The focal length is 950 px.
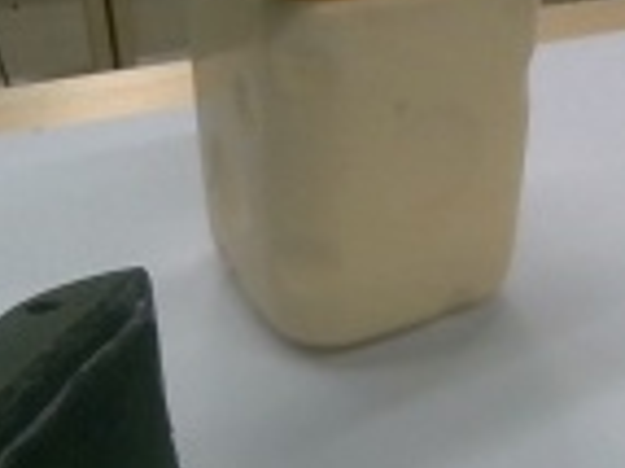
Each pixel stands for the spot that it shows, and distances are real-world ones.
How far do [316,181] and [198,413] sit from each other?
73 mm

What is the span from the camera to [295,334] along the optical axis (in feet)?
0.920

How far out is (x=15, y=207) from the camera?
14.45 inches

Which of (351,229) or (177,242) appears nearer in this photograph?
(351,229)

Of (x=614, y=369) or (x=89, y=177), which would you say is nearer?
(x=614, y=369)

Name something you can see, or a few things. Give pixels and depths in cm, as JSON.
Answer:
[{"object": "cup", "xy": [360, 133], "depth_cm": 24.4}]

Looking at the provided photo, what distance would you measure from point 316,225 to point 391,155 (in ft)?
0.090

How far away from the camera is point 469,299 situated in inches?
11.63

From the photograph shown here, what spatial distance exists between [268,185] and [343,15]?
5.3 centimetres

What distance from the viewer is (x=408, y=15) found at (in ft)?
0.765

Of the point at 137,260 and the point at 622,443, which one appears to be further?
the point at 137,260

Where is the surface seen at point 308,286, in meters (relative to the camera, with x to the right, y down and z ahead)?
(0.000, 0.015, 0.269)

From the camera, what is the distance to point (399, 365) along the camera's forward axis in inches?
11.15

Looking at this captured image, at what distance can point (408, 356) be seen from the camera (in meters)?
0.286

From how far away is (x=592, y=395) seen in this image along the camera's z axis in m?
0.266

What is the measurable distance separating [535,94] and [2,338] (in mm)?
392

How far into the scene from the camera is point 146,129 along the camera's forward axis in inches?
16.52

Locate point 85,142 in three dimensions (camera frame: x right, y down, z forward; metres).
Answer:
(-0.089, -0.037, 0.410)
